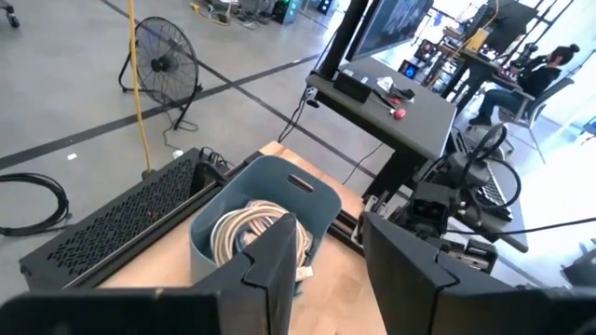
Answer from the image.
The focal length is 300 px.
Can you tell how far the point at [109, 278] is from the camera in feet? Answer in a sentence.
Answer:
The point at [109, 278] lies at roughly 1.4 ft from the camera.
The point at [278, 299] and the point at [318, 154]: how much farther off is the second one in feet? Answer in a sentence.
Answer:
The point at [318, 154] is more remote from the camera than the point at [278, 299] by 7.8 ft.
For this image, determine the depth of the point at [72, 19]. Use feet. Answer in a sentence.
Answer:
The point at [72, 19] is at a depth of 8.7 ft.
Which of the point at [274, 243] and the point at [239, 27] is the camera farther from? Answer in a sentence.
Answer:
Of the point at [274, 243] and the point at [239, 27], the more remote from the camera is the point at [239, 27].
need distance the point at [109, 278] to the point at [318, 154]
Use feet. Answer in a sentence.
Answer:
From the point at [109, 278] to the point at [318, 154] it is 6.8 ft.
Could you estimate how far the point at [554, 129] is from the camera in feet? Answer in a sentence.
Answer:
Relative to the camera, the point at [554, 129] sits at a depth of 14.8 ft.
